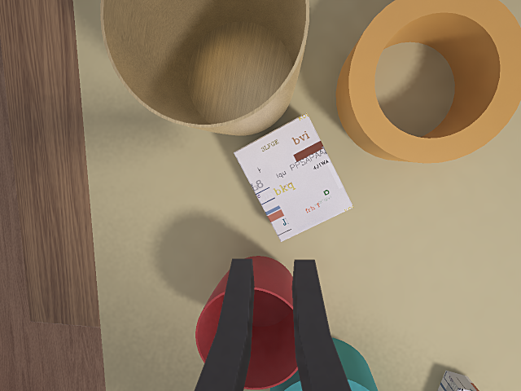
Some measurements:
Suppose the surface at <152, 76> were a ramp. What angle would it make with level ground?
89 degrees
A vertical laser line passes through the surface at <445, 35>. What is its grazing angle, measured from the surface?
0 degrees
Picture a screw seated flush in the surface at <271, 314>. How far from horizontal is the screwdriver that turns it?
90 degrees
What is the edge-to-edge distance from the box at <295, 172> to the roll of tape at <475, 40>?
2.5 centimeters
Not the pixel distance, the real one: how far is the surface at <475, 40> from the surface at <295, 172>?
14.5 centimeters
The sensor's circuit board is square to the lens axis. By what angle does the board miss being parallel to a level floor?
10 degrees
